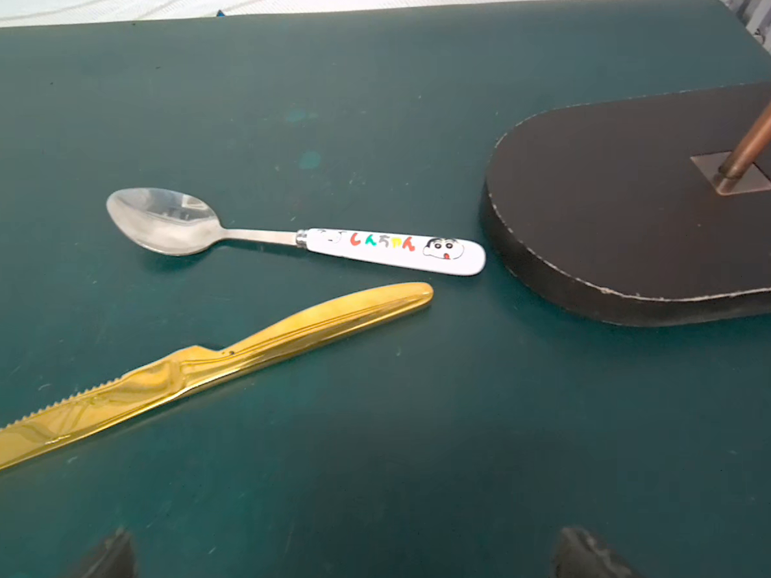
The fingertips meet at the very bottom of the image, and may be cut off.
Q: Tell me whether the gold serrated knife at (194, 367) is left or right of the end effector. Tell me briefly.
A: Looks like left.
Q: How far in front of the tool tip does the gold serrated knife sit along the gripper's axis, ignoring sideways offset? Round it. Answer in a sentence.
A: The gold serrated knife is 10 centimetres ahead.
